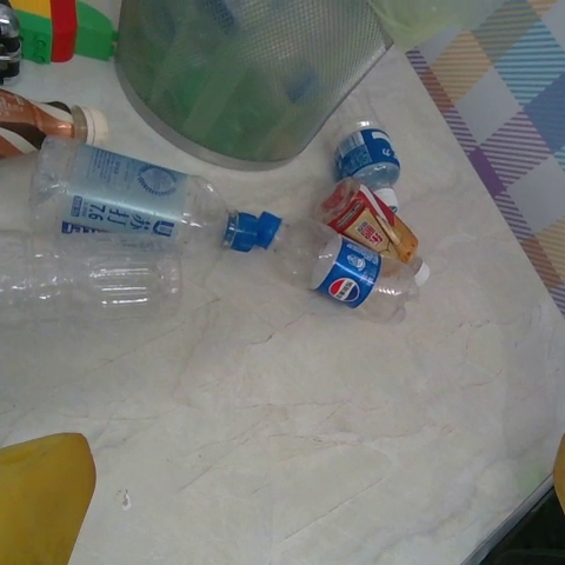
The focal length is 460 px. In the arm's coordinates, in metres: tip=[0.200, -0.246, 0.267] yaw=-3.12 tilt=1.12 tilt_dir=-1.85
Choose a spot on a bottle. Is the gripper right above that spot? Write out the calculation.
Bottle: at (11, 277)
Going straight down, the gripper lands at: (105, 541)
Error right in the image ~ -0.088 m
Error up in the image ~ 0.124 m
Image right, in the arm's axes = (cos(yaw), sin(yaw)) = (cos(-3.12), sin(-3.12)) = (-1.000, -0.022)
Image up, in the arm's axes = (-sin(yaw), cos(yaw)) = (0.022, -1.000)
Move = error right * image right + error up * image up = -0.088 * (-1.000, -0.022) + 0.124 * (0.022, -1.000) = (0.091, -0.122) m
Target = tip + move = (0.200, -0.246) + (0.091, -0.122) = (0.291, -0.368) m
Length of the move = sqrt(0.091**2 + (-0.122)**2) = 0.152 m
Lined up (within 0.02 m)? 0.152 >= 0.02, so no
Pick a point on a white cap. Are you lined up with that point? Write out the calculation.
White cap: at (97, 124)
Going straight down, the gripper lands at: (105, 541)
Error right in the image ~ -0.079 m
Error up in the image ~ 0.285 m
Image right, in the arm's axes = (cos(yaw), sin(yaw)) = (cos(-3.12), sin(-3.12)) = (-1.000, -0.022)
Image up, in the arm's axes = (-sin(yaw), cos(yaw)) = (0.022, -1.000)
Move = error right * image right + error up * image up = -0.079 * (-1.000, -0.022) + 0.285 * (0.022, -1.000) = (0.085, -0.283) m
Target = tip + move = (0.200, -0.246) + (0.085, -0.283) = (0.285, -0.529) m
Length of the move = sqrt(0.085**2 + (-0.283)**2) = 0.295 m
Lined up (within 0.02 m)? 0.295 >= 0.02, so no
